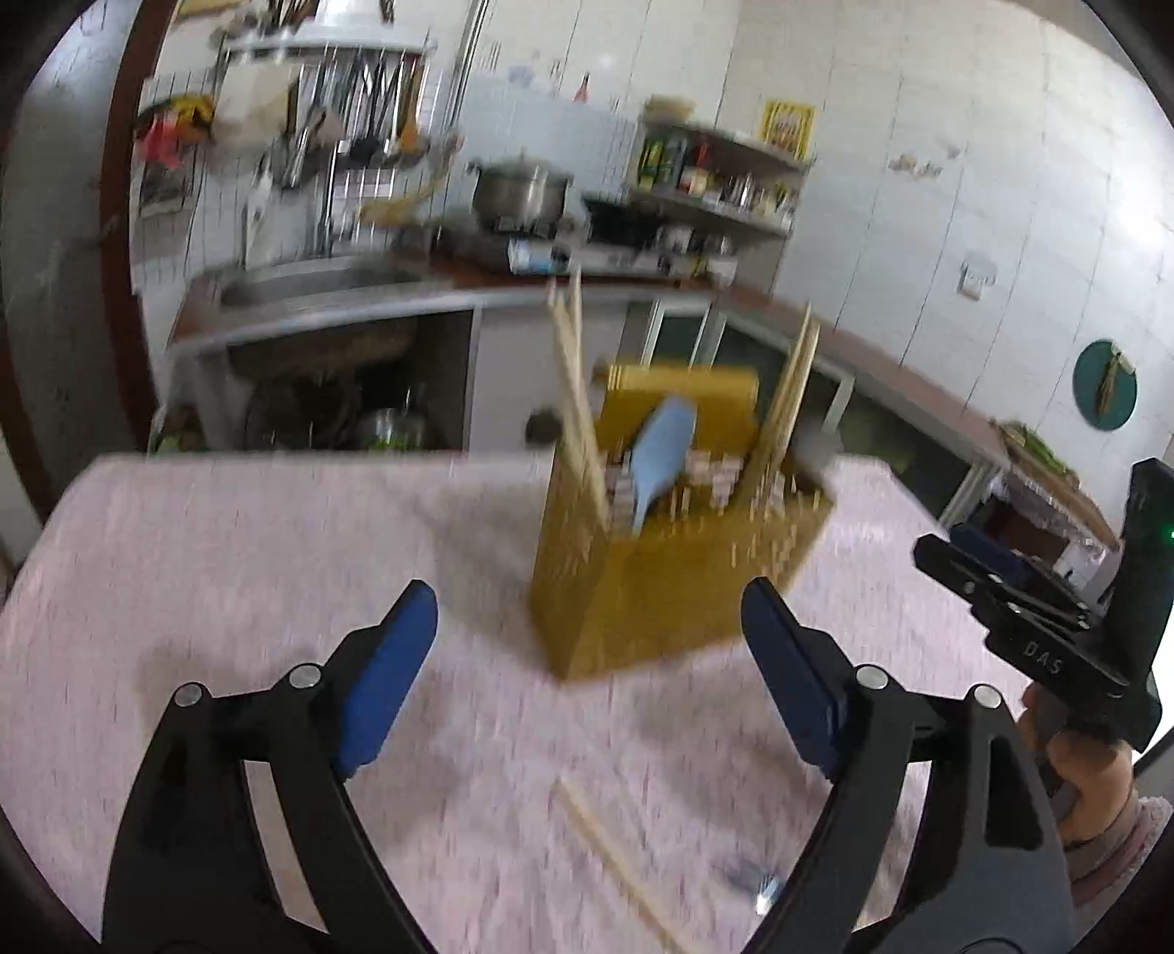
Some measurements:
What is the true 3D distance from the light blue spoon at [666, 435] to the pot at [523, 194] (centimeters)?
They're about 100.5 centimeters apart.
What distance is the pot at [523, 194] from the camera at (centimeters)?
Its depth is about 97.5 centimeters.
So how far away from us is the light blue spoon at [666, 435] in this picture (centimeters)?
I'd say 24.7 centimeters.
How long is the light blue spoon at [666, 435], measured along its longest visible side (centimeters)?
Looks like 6.5 centimeters.
